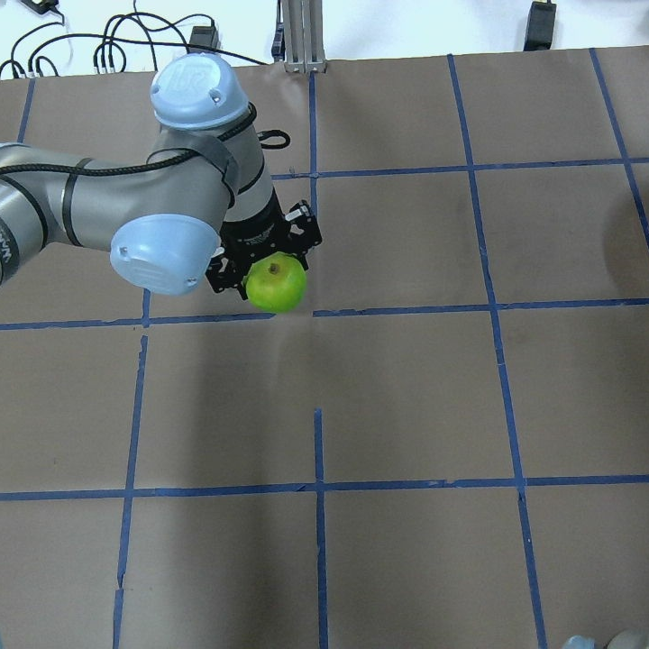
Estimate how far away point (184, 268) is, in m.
0.483
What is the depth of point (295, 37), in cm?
100.4
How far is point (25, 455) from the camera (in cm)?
82.6
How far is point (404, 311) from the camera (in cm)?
87.8
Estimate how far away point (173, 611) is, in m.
0.738
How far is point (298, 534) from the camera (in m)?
0.765
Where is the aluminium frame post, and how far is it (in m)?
(303, 28), 0.986 m
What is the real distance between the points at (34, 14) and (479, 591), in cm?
132.6
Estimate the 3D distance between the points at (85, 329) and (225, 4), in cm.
76.7
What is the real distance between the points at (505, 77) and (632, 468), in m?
0.646
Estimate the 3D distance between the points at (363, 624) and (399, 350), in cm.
34.3
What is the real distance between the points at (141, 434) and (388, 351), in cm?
34.6
